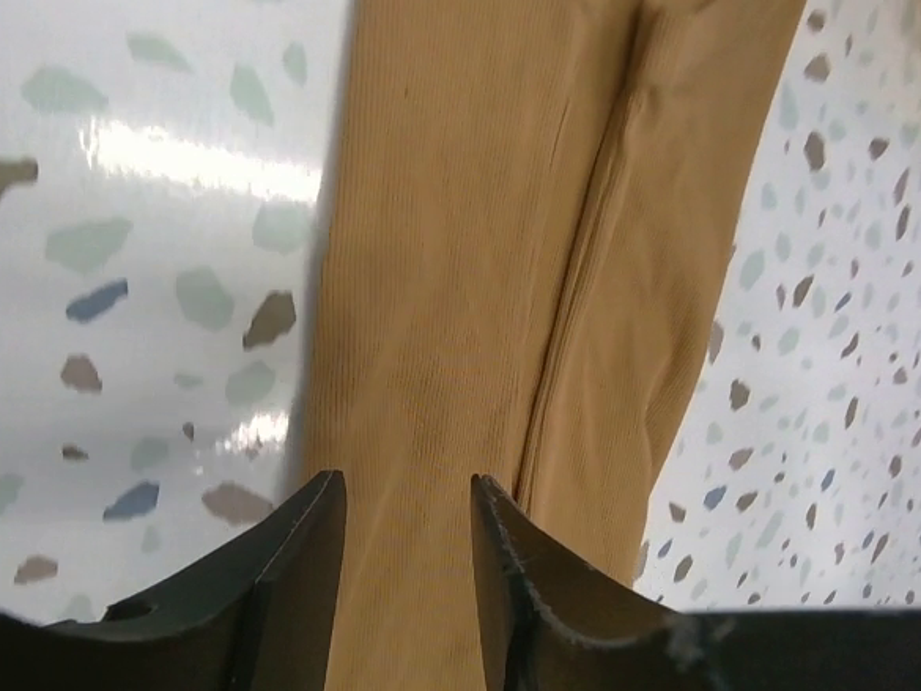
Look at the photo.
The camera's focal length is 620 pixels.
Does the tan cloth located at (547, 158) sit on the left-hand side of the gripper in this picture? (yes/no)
no
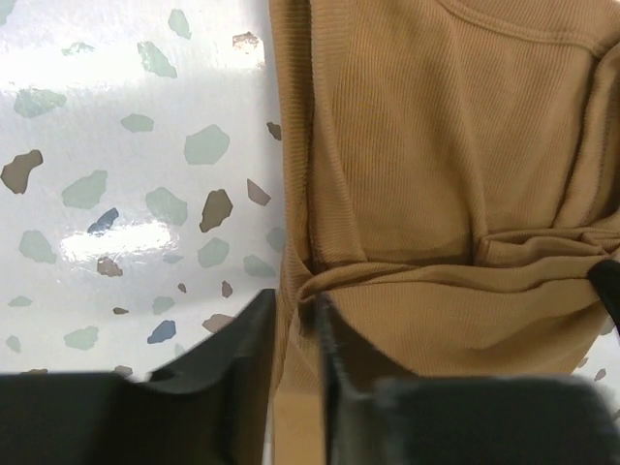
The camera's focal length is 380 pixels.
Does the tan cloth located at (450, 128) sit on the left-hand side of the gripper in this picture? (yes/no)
no
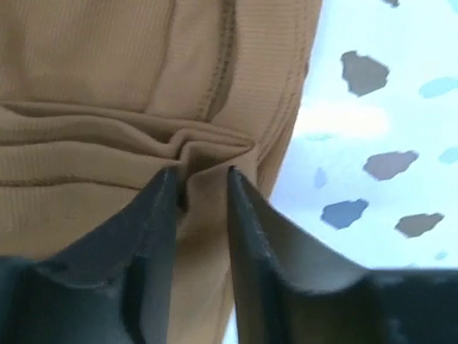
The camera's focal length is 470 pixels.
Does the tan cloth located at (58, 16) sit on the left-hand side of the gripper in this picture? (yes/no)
yes
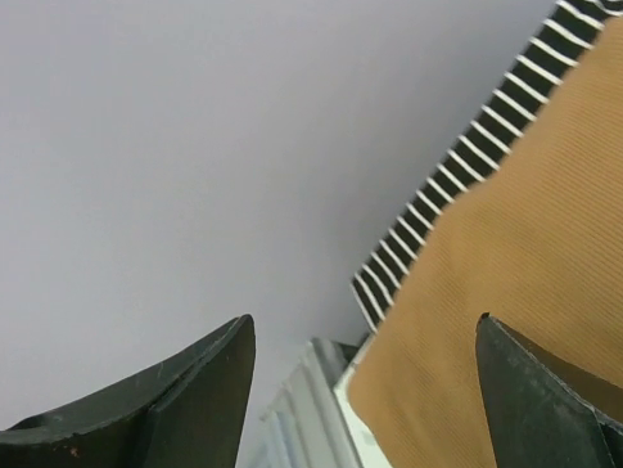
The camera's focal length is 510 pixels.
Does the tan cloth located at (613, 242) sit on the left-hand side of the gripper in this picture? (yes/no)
no
